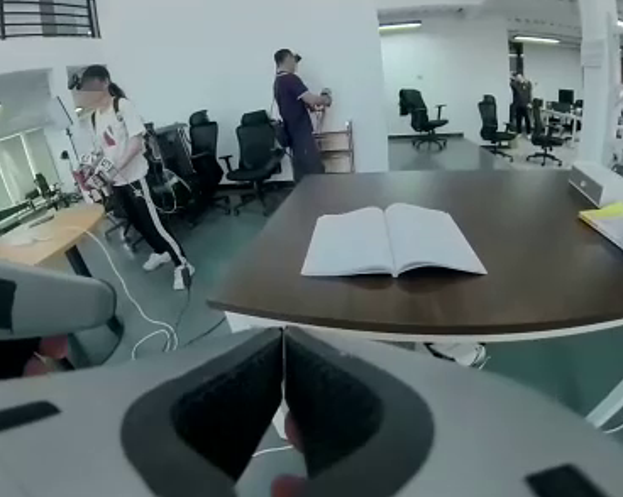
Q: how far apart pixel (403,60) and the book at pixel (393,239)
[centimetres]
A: approx. 522.4 cm
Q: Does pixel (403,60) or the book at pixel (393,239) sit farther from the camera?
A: pixel (403,60)
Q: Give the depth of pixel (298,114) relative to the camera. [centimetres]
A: approx. 213.2 cm
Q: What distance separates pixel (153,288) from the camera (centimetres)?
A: approx. 179.3 cm
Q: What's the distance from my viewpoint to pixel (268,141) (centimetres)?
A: approx. 270.0 cm
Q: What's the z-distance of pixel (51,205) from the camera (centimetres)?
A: approx. 254.1 cm
